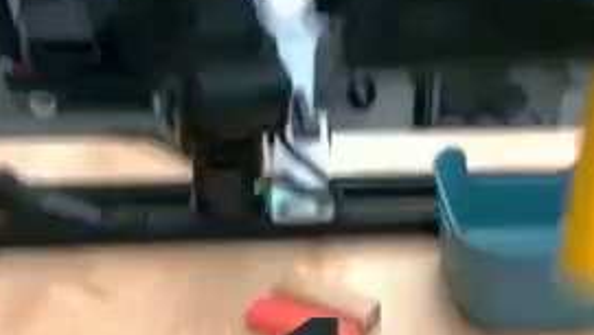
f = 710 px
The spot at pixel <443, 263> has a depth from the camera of 50.4 cm.
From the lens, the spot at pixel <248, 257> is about 56.3 cm away.
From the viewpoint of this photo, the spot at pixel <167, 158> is 69.2 cm away.
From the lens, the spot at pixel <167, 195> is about 60.7 cm away.
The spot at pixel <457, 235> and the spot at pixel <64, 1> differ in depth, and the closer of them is the spot at pixel <457, 235>.
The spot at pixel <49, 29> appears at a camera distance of 275.7 cm.
